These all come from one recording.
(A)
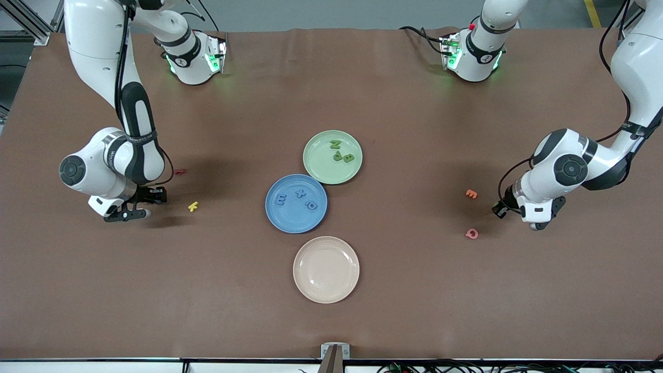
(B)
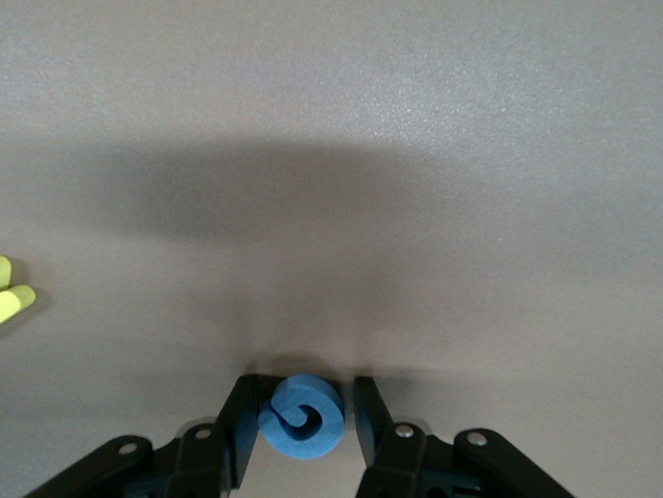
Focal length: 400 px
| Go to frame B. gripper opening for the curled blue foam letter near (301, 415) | 0.03 m |
